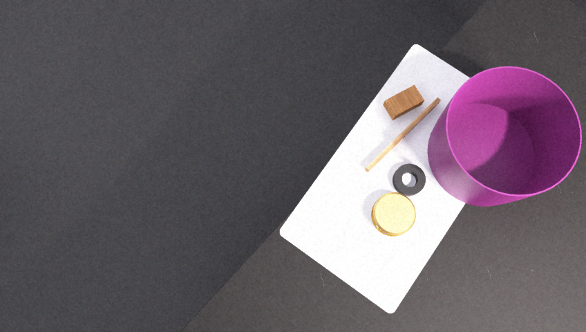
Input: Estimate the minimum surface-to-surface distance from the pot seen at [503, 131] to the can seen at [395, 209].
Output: 74 mm
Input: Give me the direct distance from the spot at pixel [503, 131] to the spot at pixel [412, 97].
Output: 203 mm
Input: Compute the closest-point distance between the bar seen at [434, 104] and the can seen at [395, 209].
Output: 57 mm
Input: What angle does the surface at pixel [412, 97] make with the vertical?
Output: 90 deg
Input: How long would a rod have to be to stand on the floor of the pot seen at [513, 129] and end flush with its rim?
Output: 169 mm
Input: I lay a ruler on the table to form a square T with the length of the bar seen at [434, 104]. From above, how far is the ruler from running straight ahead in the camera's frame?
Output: 44 deg
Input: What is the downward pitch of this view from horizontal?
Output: 77 deg
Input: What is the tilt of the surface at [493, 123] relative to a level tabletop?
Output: 0 deg
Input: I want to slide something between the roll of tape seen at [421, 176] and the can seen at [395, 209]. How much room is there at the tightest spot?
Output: 6 mm
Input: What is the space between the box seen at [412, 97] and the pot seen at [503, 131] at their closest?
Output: 46 mm
